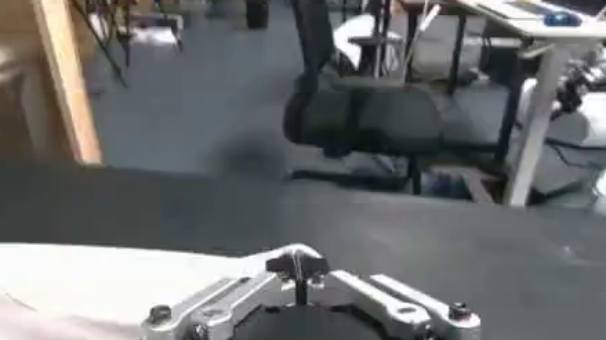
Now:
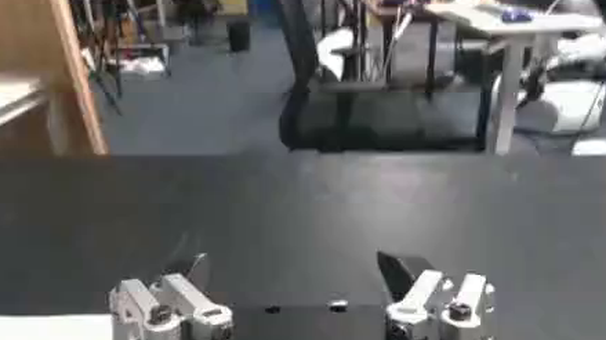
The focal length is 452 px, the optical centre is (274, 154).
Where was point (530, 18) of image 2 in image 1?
[578, 22]
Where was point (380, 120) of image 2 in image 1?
[394, 122]
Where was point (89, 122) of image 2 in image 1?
[63, 103]
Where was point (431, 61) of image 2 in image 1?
[456, 56]
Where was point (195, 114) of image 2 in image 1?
[202, 92]
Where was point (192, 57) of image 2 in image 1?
[207, 31]
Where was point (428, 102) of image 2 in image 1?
[450, 102]
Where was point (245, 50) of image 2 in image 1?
[262, 28]
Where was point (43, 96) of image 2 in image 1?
[16, 68]
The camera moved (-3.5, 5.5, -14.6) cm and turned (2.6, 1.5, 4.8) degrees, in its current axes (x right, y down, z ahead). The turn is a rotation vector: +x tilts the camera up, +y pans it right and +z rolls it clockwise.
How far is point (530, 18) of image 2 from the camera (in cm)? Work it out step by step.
Match in image 1: (578, 22)
Lens distortion: small
Corrected for the turn = (578, 22) rotated by (-2.6, -1.5, -4.8) degrees = (546, 22)
Disparity in x = 546 − 530 = 16 px
Pixels from centre = 546 − 274 = 272 px
Depth = (focal length × move right − pixels from centre × move ahead) / disparity = (452 × (-3.5) − 272 × (-14.6)) / 16 = (-1582 − (-3971.2)) / 16 = 2389.2 / 16 = 149.3 cm
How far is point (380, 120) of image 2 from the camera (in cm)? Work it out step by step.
Match in image 1: (394, 122)
Lens distortion: small
Corrected for the turn = (394, 122) rotated by (-2.6, -1.5, -4.8) degrees = (379, 133)
Disparity in y = 133 − 120 = 13 px
Pixels from centre = 133 − 154 = -21 px
Depth = (focal length × move down − pixels from centre × move ahead) / disparity = (452 × 5.5 − (-21) × (-14.6)) / 13 = (2486 − 306.6) / 13 = 2179.4 / 13 = 167.6 cm
